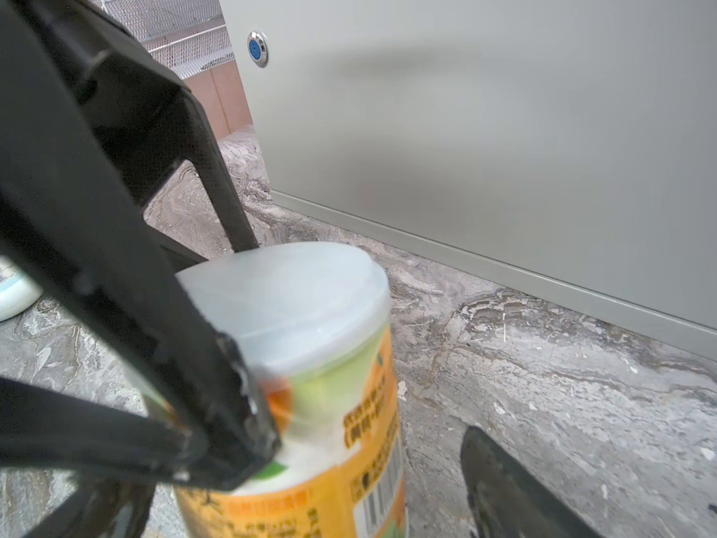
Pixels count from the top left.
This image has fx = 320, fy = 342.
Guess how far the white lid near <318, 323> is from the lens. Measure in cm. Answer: The depth is 6.6 cm.
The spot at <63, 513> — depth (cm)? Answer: It's 5.6 cm away.
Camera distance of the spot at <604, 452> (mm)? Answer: Approximately 201 mm.
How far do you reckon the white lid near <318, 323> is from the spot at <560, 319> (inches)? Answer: Roughly 9.9 in.
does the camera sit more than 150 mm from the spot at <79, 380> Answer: Yes
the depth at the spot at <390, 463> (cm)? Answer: Roughly 8.7 cm from the viewpoint.
